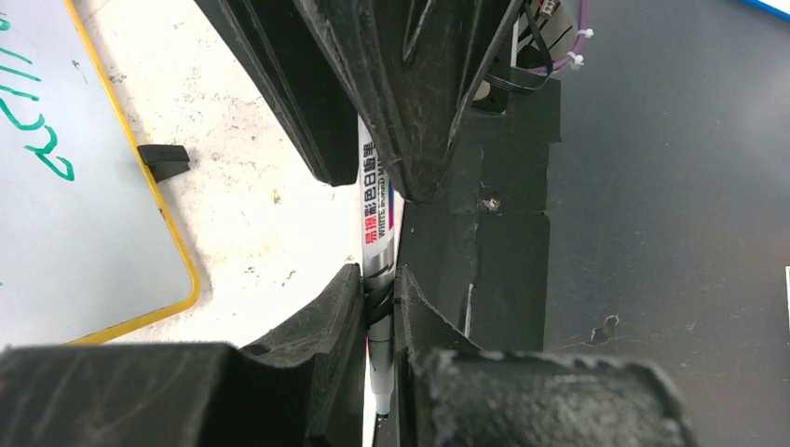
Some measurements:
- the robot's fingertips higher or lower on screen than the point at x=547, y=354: Higher.
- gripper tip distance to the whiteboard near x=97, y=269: 156 mm.
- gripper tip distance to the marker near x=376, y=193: 42 mm.
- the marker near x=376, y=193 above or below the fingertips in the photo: Above.
